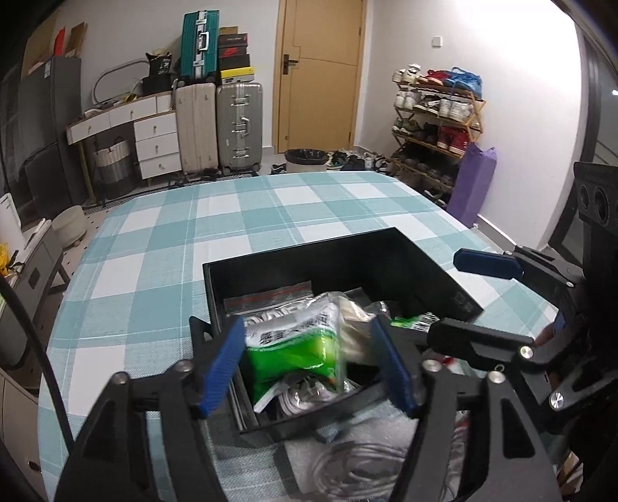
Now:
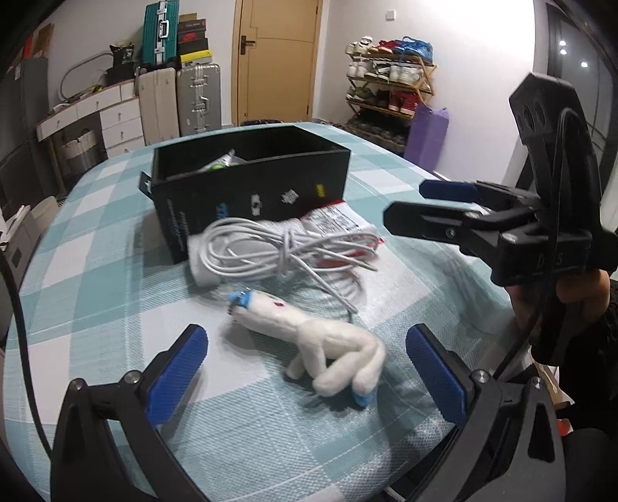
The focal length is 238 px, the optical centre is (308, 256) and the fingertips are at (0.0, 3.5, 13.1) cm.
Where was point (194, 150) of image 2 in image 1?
[257, 264]
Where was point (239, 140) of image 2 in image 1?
[315, 255]
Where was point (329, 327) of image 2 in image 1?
out of view
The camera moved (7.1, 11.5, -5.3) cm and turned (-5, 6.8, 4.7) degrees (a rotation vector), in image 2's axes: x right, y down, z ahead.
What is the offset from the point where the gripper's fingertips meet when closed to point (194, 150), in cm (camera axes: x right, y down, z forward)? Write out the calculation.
Match in image 1: (257, 264)
Lens distortion: too large to triangulate
Depth by eye ≈ 22.7 cm
Right of the camera ≈ -12.9 cm
Down from the camera ≈ -12.1 cm
Offset = (right, down, depth) - fingertips = (-12.9, -12.1, 22.7) - (0.0, 3.5, 13.1) = (-12.9, -15.6, 9.6) cm
Would the fingertips close on that exact spot? no
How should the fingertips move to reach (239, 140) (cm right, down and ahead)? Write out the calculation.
Match in image 1: (315, 255)
Lens distortion: too large to triangulate
Depth by eye ≈ 25.0 cm
Right of the camera ≈ -8.2 cm
Down from the camera ≈ -13.8 cm
Offset = (right, down, depth) - fingertips = (-8.2, -13.8, 25.0) - (0.0, 3.5, 13.1) = (-8.2, -17.3, 11.9) cm
Would the fingertips close on that exact spot? no
